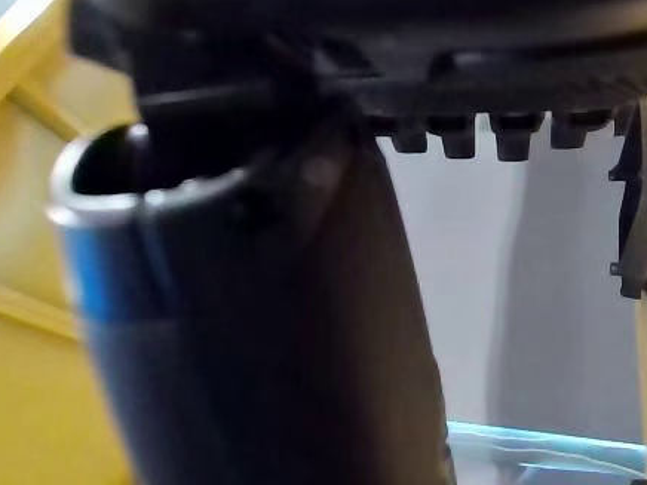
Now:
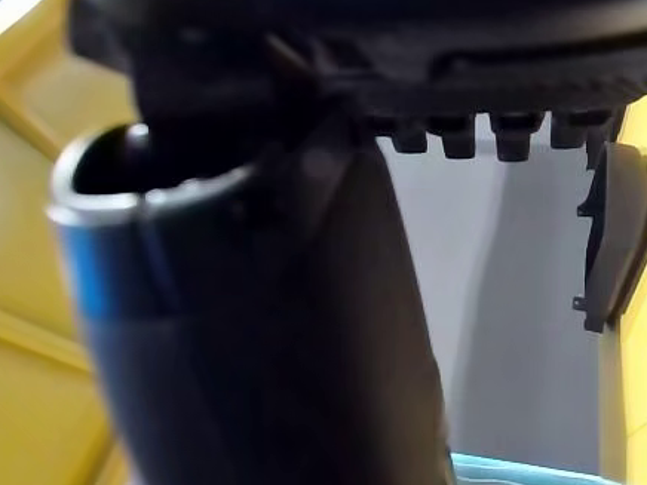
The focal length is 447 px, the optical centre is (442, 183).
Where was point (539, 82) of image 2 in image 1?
on the gripper
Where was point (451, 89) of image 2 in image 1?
on the gripper
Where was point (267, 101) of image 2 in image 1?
on the gripper
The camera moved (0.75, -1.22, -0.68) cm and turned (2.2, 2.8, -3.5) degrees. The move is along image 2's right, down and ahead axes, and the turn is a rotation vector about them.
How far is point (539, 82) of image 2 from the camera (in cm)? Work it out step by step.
In image 1: it moves with the camera, so can't triangulate
Depth ≈ 6.1 cm
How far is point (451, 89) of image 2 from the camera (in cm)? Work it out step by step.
In image 1: it moves with the camera, so can't triangulate
Depth ≈ 6.2 cm
